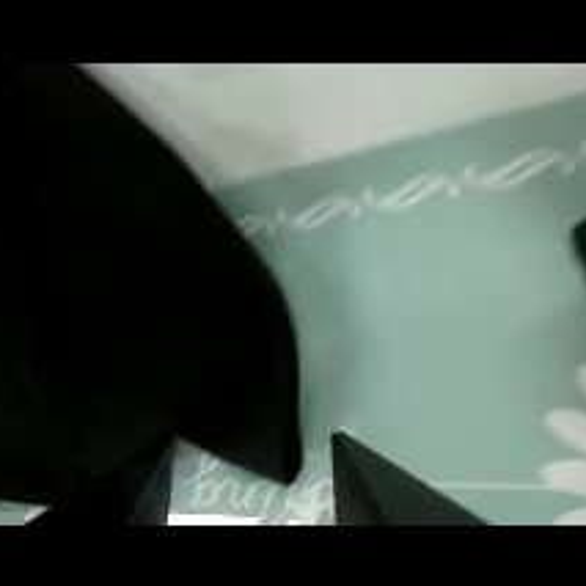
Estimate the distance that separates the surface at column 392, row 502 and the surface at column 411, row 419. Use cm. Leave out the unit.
11.9

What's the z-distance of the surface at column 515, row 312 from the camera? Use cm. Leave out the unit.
23.0

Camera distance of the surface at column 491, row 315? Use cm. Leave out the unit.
23.4

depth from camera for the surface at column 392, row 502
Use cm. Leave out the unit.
14.3

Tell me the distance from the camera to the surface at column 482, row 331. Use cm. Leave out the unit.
23.7

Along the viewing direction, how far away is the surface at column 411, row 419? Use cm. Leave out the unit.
25.9

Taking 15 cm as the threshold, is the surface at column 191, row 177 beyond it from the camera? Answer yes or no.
yes

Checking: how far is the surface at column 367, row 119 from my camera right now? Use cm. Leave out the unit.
23.3

